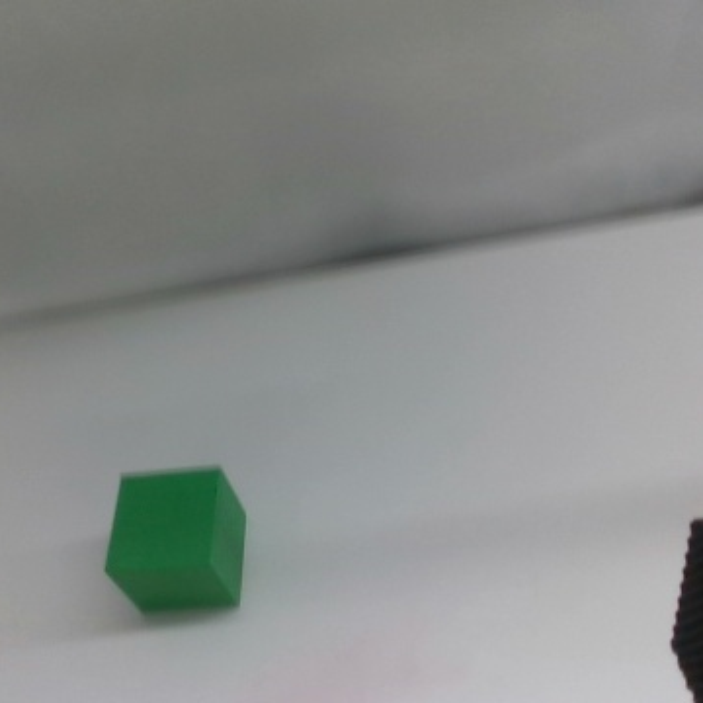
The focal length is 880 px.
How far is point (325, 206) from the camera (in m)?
0.535
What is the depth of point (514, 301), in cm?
50.1
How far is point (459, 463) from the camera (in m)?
0.444
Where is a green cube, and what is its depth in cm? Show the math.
Pixel: (176, 541)
Edge pixels: (175, 471), (175, 612)
Span in the image = 612 - 471 = 141 px
True span: about 6.8 cm
Distance = focal length * true span / span in the image = 880 * 6.8 / 141 = 42.4 cm
